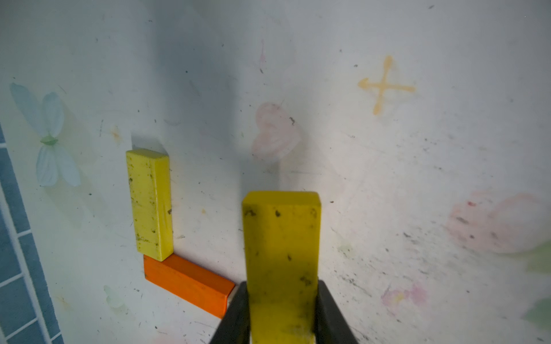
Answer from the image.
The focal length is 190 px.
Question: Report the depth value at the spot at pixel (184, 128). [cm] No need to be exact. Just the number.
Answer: 14

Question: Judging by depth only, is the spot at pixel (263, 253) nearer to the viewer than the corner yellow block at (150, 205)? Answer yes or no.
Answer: yes

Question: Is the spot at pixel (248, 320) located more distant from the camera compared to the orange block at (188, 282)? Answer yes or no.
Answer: no

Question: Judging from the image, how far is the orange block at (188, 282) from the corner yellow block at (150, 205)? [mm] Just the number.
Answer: 69

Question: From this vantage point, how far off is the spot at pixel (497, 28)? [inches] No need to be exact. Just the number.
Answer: 3

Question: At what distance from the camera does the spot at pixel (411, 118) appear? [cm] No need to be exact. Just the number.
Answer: 10

